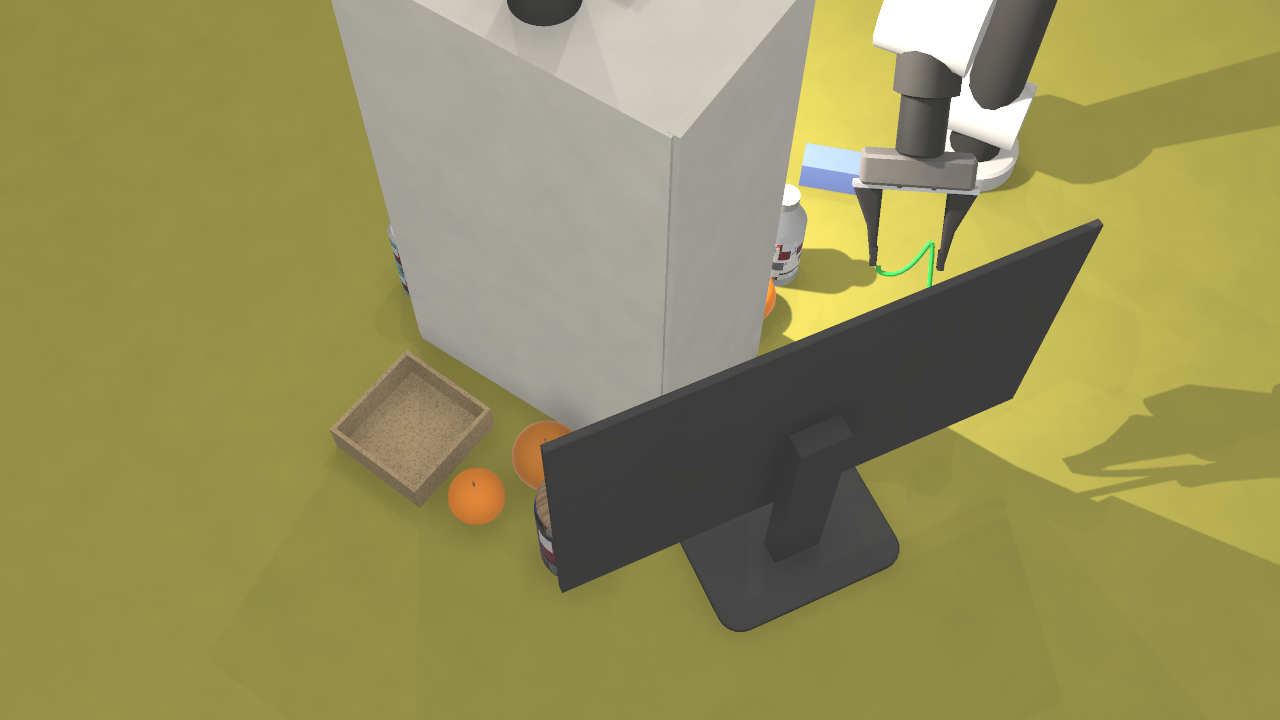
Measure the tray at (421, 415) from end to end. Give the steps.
Real size ~ 14.1 cm
Endpoints: (372, 471), (452, 382)
Size in the image = sqrt((452 - 372)**2 + (471 - 382)**2) = 120 px
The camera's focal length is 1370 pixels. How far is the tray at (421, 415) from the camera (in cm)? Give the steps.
Distance = focal length * real size / size in the image = 1370 * 14.1 / 120 = 161.0 cm
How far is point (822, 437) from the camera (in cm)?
127.0
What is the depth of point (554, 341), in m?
1.419
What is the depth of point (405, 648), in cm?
145.7
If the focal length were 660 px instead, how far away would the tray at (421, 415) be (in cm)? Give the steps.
Distance = focal length * real size / size in the image = 660 * 14.1 / 120 = 77.5 cm
